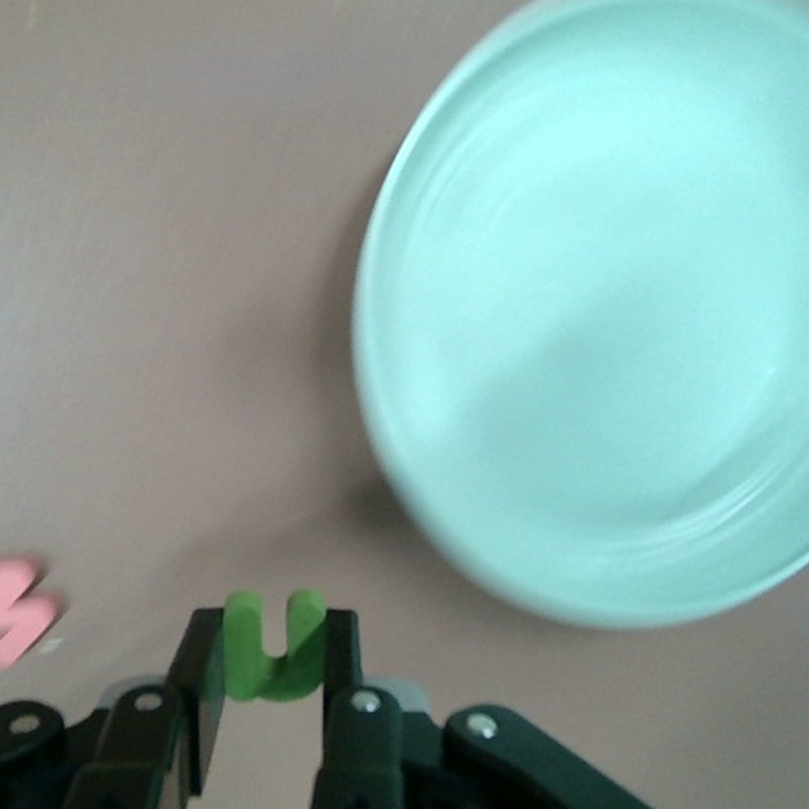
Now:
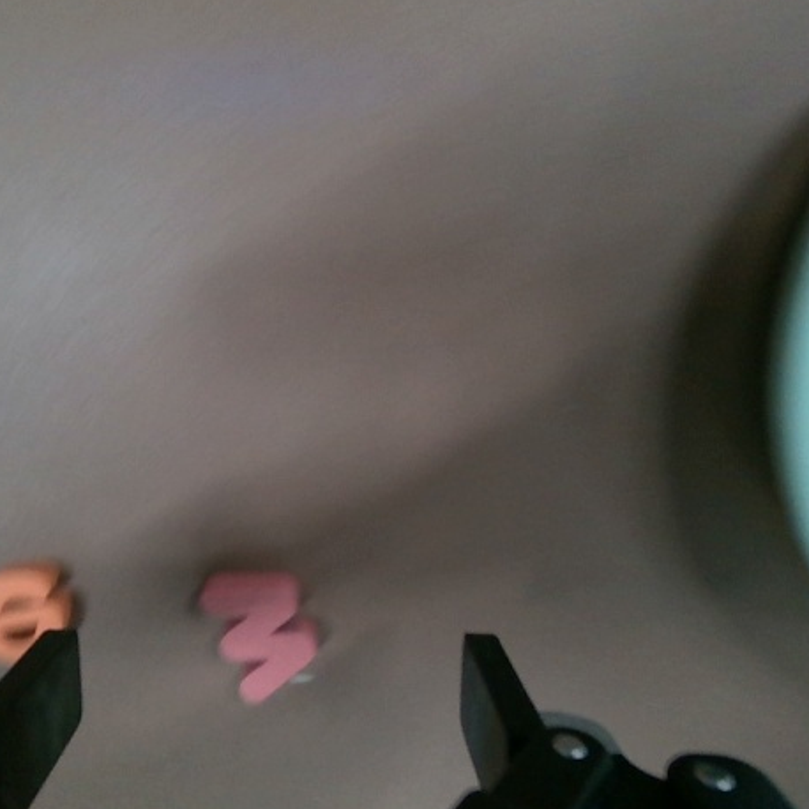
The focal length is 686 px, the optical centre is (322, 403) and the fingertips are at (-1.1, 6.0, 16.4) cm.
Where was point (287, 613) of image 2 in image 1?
[22, 587]
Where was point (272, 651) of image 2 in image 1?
[14, 621]
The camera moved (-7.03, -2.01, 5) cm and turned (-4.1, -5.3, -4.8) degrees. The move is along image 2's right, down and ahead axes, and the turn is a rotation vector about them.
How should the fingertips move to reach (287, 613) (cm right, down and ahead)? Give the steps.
Same point in image 1: (22, 587)
Lens distortion: small
Without the rotation = (22, 587) rotated by (4.1, 5.3, 4.8) degrees = (87, 508)
Parallax in x = 87 - 287 = -200 px
Pixels from centre = 87 - 322 = -235 px
Depth = (focal length * move right - pixels from centre * move ahead) / parallax = (686 * (-7.03) - (-235) * 5) / (-200) = (-4822.58 - (-1175)) / (-200) = -3647.58 / (-200) = 18.2 cm
Right of the camera = (x - centre x) * depth / focal length = (287 - 322) * 18.2 / 686 = -0.9 cm
Down from the camera = (y - centre y) * depth / focal length = (613 - 403) * 18.2 / 686 = 5.6 cm
Offset = (right, down, depth) - fingertips = (-0.9, 5.6, 18.2) - (-1.1, 6.0, 16.4) = (0.2, -0.4, 1.8) cm
Would the fingertips close on that exact spot? no
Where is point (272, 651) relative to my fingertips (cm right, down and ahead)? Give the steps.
Same point in image 1: (14, 621)
Lens distortion: small
Without the rotation = (14, 621) rotated by (4.1, 5.3, 4.8) degrees = (78, 539)
Parallax in x = 78 - 272 = -194 px
Pixels from centre = 78 - 322 = -244 px
Depth = (focal length * move right - pixels from centre * move ahead) / parallax = (686 * (-7.03) - (-244) * 5) / (-194) = (-4822.58 - (-1220)) / (-194) = -3602.58 / (-194) = 18.6 cm
Right of the camera = (x - centre x) * depth / focal length = (272 - 322) * 18.6 / 686 = -1.4 cm
Down from the camera = (y - centre y) * depth / focal length = (651 - 403) * 18.6 / 686 = 6.7 cm
Offset = (right, down, depth) - fingertips = (-1.4, 6.7, 18.6) - (-1.1, 6.0, 16.4) = (-0.3, 0.7, 2.2) cm
Would the fingertips close on that exact spot? no
